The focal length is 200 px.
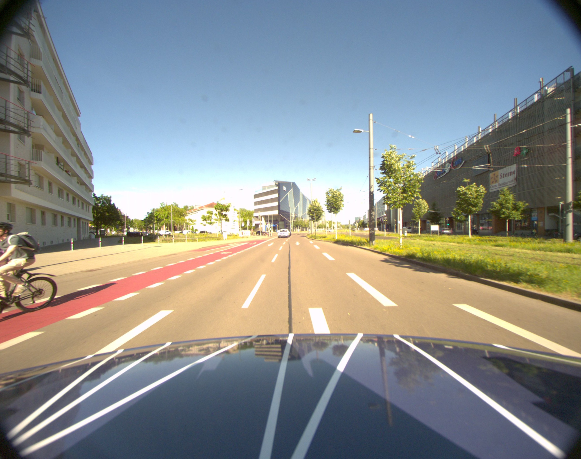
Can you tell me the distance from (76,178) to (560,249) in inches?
1929

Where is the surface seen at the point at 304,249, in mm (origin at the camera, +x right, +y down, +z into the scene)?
(1033, 1435, 16655)

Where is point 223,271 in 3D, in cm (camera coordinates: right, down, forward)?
(-283, 165, 843)

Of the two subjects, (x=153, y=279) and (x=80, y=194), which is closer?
(x=153, y=279)

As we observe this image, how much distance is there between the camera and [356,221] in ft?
249

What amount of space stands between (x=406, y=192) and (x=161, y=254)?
17499mm

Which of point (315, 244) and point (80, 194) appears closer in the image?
point (315, 244)

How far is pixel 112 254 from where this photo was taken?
49.0ft

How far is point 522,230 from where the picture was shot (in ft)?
121

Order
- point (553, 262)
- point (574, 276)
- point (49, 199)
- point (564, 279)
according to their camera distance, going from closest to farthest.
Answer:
1. point (564, 279)
2. point (574, 276)
3. point (553, 262)
4. point (49, 199)

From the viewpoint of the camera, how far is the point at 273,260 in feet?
37.2

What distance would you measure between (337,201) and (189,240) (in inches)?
804

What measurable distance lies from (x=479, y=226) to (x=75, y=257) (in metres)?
68.6

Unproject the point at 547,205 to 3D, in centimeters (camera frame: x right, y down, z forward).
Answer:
(4095, -423, 3263)

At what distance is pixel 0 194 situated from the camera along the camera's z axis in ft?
42.7

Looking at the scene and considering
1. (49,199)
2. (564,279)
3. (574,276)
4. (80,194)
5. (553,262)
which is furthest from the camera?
(80,194)

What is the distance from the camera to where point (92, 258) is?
1296 cm

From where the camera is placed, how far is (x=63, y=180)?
22.0 meters

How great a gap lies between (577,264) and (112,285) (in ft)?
61.1

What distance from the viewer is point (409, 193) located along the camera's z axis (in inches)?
457

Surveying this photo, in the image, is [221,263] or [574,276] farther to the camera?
[221,263]

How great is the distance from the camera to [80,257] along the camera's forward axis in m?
13.3

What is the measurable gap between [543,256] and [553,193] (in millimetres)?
33457
